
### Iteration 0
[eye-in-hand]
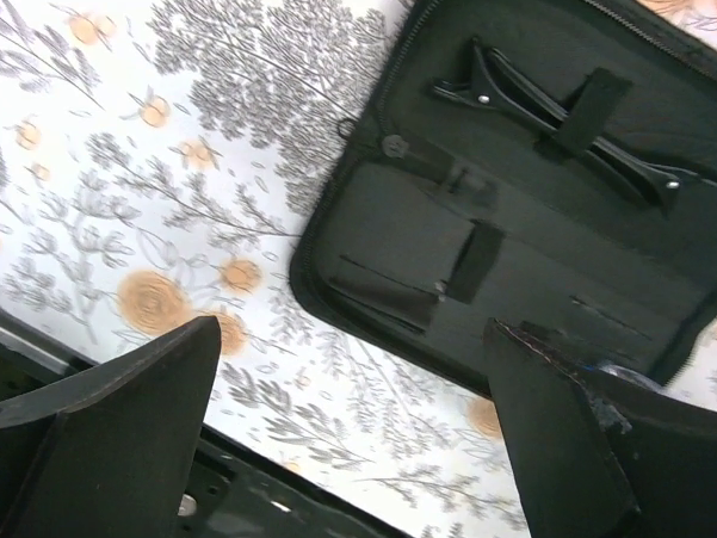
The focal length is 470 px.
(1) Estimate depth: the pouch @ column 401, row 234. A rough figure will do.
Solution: I'd estimate 248 mm.
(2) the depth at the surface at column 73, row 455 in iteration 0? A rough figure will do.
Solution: Depth: 72 mm.
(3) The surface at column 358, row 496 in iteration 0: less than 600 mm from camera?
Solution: Yes.

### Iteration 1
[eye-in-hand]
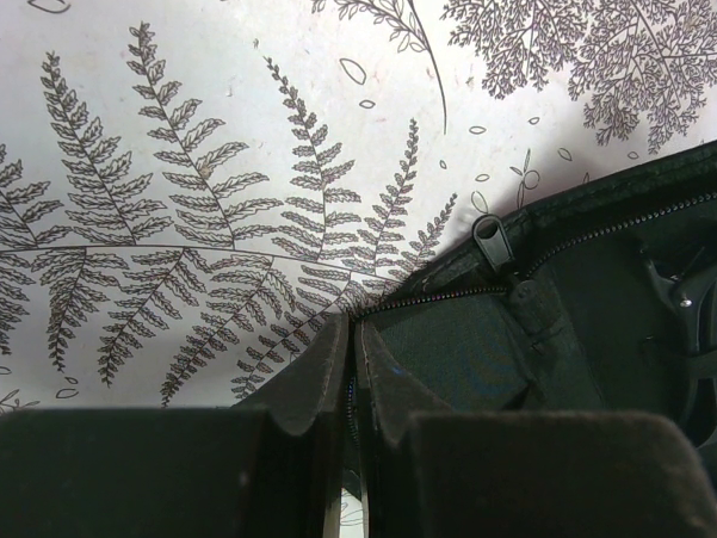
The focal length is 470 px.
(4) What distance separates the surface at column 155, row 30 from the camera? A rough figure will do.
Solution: Close to 102 mm.
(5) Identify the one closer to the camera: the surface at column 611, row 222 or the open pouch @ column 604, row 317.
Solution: The closer one is the surface at column 611, row 222.
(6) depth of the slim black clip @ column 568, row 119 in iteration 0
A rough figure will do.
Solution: The camera is 221 mm from the slim black clip @ column 568, row 119 in iteration 0.

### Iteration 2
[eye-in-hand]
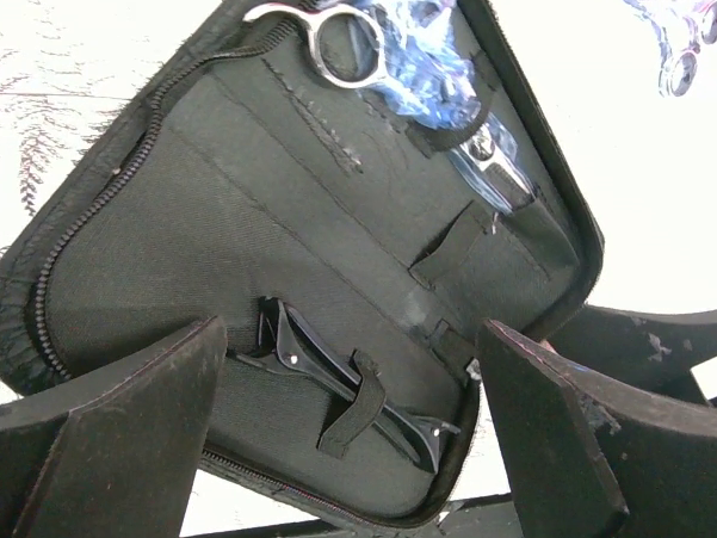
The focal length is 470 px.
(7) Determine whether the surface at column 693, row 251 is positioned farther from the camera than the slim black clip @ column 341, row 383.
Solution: Yes.
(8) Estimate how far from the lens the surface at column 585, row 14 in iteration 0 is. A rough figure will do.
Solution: The surface at column 585, row 14 in iteration 0 sits about 204 mm away.

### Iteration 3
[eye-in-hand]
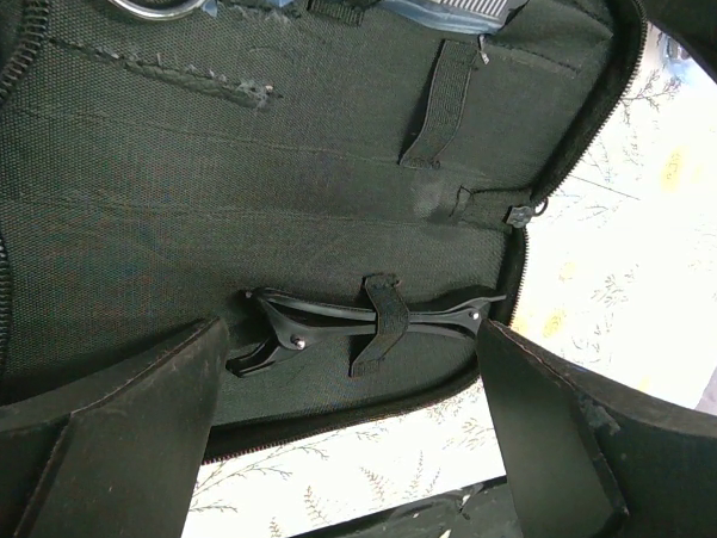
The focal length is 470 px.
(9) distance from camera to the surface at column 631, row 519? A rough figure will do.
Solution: It's about 68 mm away.
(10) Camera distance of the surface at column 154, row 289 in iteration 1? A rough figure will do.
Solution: 124 mm, roughly.
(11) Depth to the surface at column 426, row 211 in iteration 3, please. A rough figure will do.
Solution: It's about 183 mm away.

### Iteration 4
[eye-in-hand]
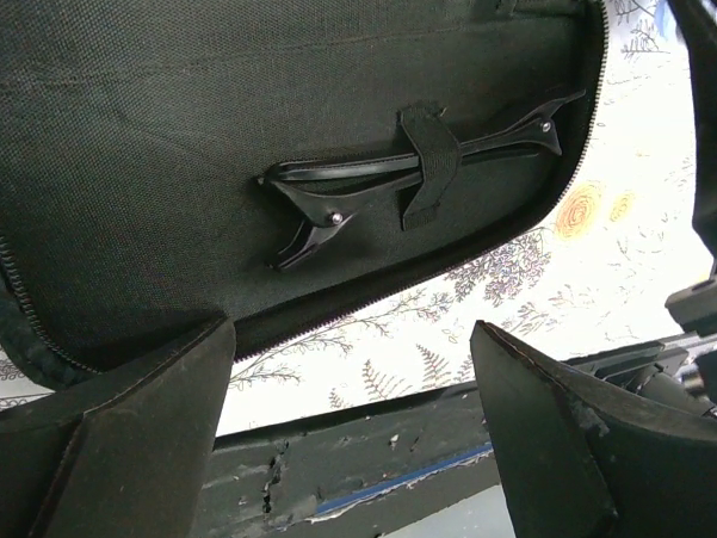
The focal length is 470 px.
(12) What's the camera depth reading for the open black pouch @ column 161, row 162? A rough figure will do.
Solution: Its depth is about 118 mm.

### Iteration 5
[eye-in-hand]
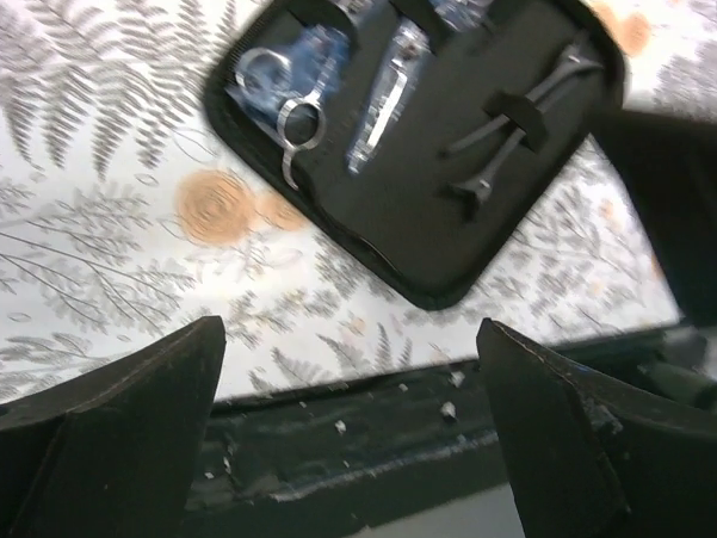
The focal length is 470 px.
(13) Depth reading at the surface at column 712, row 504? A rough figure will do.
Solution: Around 56 mm.
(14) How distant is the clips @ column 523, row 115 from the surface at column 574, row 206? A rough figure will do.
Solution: About 110 mm.
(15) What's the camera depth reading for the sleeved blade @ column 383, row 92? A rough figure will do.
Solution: Approximately 271 mm.
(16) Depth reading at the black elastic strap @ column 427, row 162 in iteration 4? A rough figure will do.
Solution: Estimated at 154 mm.
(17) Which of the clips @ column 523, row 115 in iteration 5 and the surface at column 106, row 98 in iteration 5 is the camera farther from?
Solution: I'd go with the clips @ column 523, row 115 in iteration 5.
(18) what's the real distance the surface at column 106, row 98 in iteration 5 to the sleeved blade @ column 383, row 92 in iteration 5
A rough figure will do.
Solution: My estimate is 144 mm.
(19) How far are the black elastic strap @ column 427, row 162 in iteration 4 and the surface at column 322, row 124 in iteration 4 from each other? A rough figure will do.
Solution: Around 38 mm, point to point.
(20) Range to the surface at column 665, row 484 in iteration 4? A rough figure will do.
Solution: Somewhere near 58 mm.
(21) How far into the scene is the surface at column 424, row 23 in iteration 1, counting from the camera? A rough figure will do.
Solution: About 123 mm.
